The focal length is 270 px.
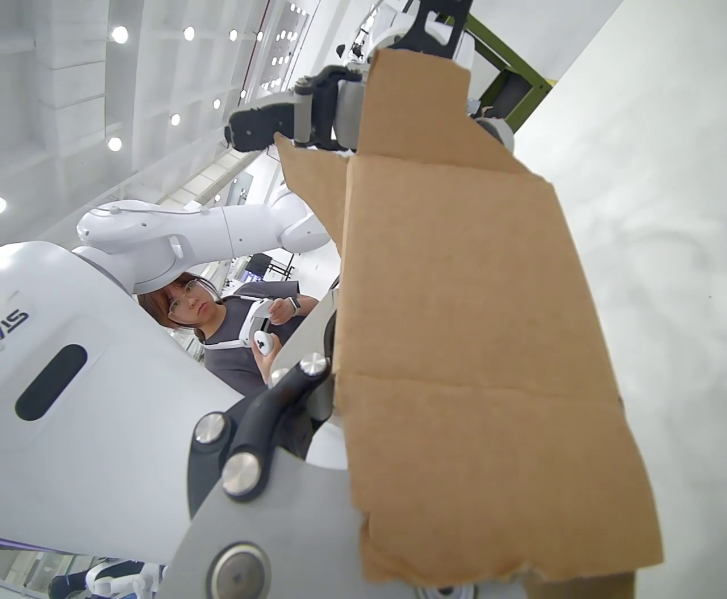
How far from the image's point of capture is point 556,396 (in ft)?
0.20

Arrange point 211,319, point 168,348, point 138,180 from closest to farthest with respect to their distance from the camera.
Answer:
point 168,348, point 211,319, point 138,180

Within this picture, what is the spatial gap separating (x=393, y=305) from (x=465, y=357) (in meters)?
0.02

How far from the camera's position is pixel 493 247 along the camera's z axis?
8.2 cm

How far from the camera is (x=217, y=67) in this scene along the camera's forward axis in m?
5.20

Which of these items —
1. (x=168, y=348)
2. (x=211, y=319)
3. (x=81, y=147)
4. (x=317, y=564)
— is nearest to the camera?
(x=317, y=564)

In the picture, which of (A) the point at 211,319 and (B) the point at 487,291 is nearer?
(B) the point at 487,291

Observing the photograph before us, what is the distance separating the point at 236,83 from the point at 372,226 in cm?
778.8

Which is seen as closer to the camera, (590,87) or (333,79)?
(333,79)

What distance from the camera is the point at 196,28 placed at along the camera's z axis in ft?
14.13

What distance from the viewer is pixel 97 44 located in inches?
124.11

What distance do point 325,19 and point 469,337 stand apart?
25.749 feet

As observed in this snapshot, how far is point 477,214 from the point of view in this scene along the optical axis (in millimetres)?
88

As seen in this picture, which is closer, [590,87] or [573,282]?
[573,282]

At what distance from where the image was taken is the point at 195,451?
6.6cm

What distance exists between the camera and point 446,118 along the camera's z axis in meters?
0.09

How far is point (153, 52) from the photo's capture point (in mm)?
3846

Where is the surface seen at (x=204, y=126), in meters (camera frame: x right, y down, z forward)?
(-3.185, -3.342, 5.650)

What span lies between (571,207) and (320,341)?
15.70 inches

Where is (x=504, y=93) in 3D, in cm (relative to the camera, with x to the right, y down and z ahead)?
(47.7, -59.3, 80.5)

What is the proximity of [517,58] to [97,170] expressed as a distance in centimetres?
556.6

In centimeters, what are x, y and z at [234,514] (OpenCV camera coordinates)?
(-2.4, 4.6, 5.0)

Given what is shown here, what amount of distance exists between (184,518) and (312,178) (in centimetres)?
35.9
